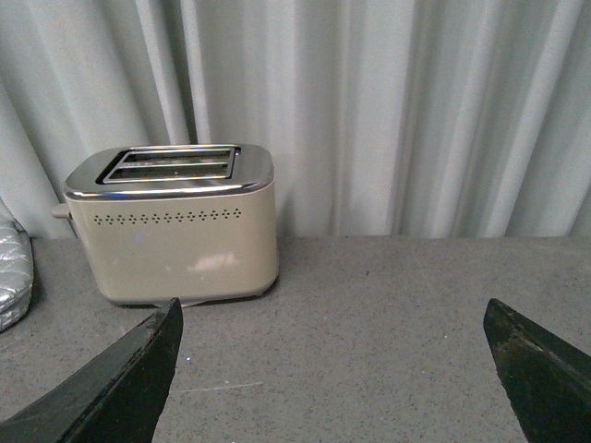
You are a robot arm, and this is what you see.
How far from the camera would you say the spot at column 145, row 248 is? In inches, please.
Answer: Depth: 17.5 in.
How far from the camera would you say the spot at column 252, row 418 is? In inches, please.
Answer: Depth: 14.4 in.
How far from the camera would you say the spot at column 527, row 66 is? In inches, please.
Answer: Depth: 20.7 in.
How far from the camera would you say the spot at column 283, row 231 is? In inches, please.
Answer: Depth: 27.1 in.
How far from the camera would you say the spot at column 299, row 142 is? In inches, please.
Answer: Depth: 23.2 in.
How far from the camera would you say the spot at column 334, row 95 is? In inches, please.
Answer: Depth: 23.1 in.
